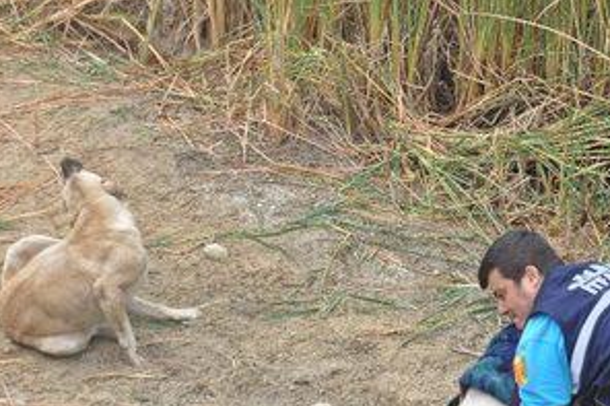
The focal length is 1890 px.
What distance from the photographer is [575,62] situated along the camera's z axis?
25.5ft

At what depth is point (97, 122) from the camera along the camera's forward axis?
27.0ft

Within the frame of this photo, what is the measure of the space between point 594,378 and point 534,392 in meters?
0.16

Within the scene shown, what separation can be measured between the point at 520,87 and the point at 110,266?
2.24m

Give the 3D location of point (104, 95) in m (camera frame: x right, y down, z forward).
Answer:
(-0.89, -0.48, 8.47)

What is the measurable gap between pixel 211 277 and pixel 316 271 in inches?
15.6

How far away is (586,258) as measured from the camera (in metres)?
7.17

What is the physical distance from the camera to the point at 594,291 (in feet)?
15.9

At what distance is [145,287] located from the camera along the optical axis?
705 cm

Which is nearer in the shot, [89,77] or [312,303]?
[312,303]

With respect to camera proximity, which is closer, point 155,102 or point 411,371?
point 411,371

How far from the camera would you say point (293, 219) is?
7498 mm

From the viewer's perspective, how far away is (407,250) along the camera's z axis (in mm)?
7278

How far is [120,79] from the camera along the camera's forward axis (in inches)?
340

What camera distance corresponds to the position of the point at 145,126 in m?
8.18

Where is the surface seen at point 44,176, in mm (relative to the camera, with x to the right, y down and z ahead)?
(-1058, -111, 7778)

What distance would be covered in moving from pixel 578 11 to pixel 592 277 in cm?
303

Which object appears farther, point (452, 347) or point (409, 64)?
point (409, 64)

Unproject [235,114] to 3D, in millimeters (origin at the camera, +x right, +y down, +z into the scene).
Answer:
(-298, -383, 8184)

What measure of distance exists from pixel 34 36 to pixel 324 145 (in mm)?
1832

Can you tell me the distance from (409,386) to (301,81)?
2.00 meters
